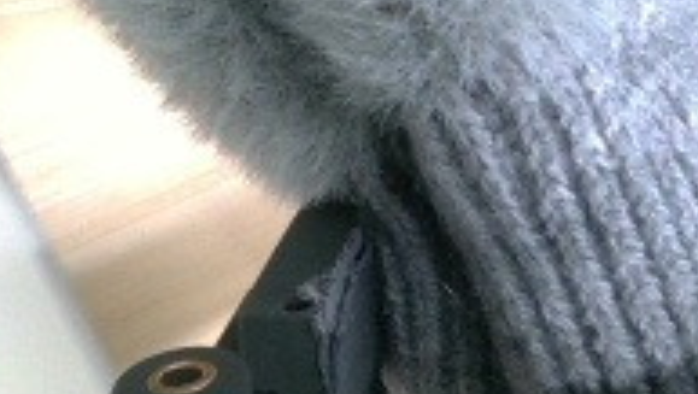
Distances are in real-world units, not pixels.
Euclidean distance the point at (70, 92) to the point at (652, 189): 8.6 in
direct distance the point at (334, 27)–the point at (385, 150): 0.6 in
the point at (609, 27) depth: 3.0 in
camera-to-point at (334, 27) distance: 3.0 in
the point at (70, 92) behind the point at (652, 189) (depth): 7.3 in
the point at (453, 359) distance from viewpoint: 3.4 in
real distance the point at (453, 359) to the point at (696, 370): 1.0 in
